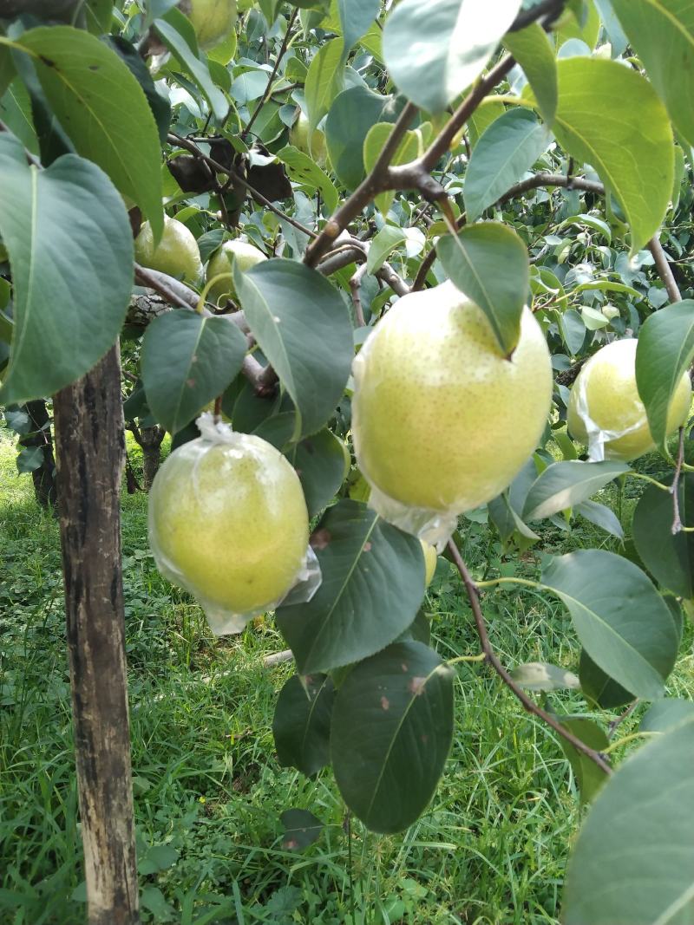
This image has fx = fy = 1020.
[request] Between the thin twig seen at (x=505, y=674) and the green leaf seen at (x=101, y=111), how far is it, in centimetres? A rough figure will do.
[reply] 35 cm
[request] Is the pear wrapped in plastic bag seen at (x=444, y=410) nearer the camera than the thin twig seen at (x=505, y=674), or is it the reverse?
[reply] The pear wrapped in plastic bag, I think.
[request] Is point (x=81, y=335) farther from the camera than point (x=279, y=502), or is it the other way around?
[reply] Farther: point (x=279, y=502)
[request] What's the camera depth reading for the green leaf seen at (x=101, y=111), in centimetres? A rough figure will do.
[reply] Approximately 44 cm.
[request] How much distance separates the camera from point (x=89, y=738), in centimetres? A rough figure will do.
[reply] I'd say 68 cm.
